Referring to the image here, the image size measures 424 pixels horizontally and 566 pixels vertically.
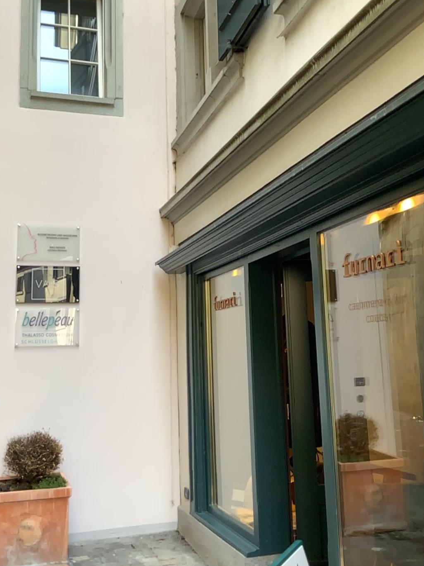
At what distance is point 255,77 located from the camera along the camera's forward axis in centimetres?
395

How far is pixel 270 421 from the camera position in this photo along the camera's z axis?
4.14 metres

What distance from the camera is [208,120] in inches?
192

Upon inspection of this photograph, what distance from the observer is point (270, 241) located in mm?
3748

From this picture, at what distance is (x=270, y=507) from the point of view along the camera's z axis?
13.5 ft

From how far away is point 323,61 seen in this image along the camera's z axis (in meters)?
2.79

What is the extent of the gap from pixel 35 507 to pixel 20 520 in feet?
0.41

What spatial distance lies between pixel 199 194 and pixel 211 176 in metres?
0.49

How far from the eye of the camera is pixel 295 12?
11.0 feet

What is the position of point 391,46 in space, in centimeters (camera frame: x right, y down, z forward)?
(69, -91, 249)

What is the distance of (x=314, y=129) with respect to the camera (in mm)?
3082

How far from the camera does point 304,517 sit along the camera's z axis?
328 cm

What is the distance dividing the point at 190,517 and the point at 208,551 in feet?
1.37

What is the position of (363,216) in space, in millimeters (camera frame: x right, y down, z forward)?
(681, -298, 2950)

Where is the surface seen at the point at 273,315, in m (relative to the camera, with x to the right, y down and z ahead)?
(0.40, 0.21, 4.26)
